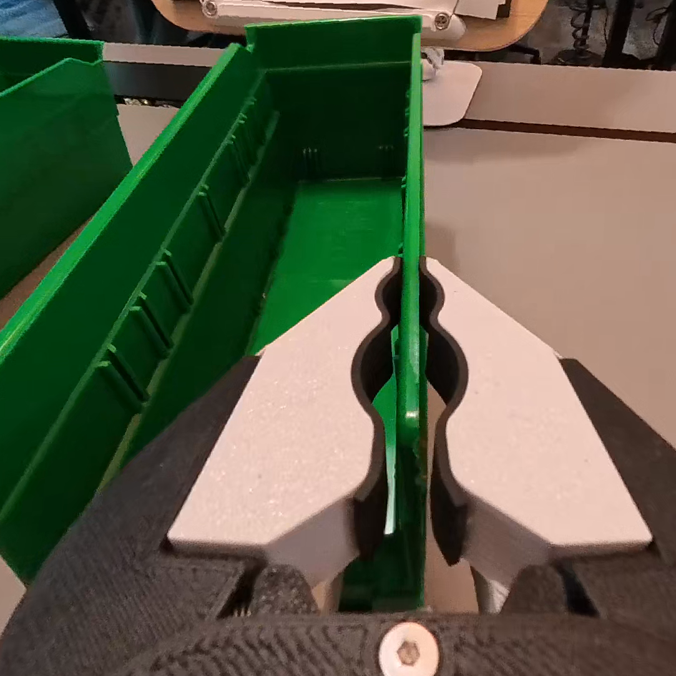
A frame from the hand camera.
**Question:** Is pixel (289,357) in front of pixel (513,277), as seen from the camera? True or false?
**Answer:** True

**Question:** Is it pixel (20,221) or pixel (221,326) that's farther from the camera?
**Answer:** Pixel (20,221)

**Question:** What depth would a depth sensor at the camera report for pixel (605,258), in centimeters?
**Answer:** Approx. 31.3 cm

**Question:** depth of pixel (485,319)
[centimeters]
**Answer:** Approx. 10.1 cm

